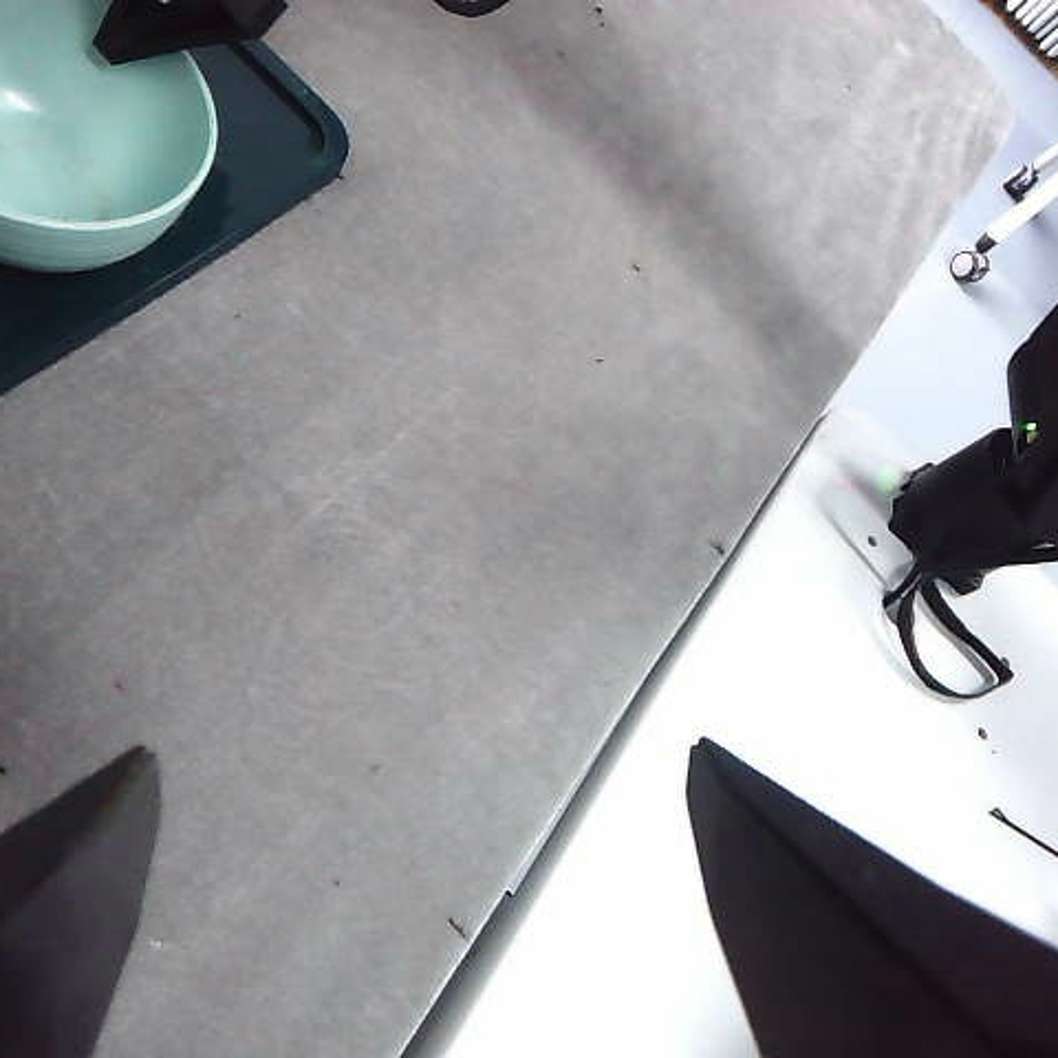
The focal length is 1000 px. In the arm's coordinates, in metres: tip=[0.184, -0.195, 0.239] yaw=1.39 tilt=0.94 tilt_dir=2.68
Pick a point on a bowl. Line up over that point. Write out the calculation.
Bowl: pixel (54, 159)
Spot straight below the gripper: (173, 980)
Offset right in the image ≈ -0.087 m
Offset up in the image ≈ 0.295 m
Image right, in the arm's axes = (cos(yaw), sin(yaw)) = (cos(1.39), sin(1.39)) = (0.180, 0.984)
Image up, in the arm's axes = (-sin(yaw), cos(yaw)) = (-0.984, 0.180)
Move = offset right × image right + offset up × image up = -0.087 × (0.180, 0.984) + 0.295 × (-0.984, 0.180) = (-0.306, -0.033) m
Goal = tip + move = (0.184, -0.195) + (-0.306, -0.033) = (-0.122, -0.228) m
Distance to move = √((-0.306)² + (-0.033)²) = 0.308 m
Already lined up (within 0.02 m)? 0.308 ≥ 0.02, so no
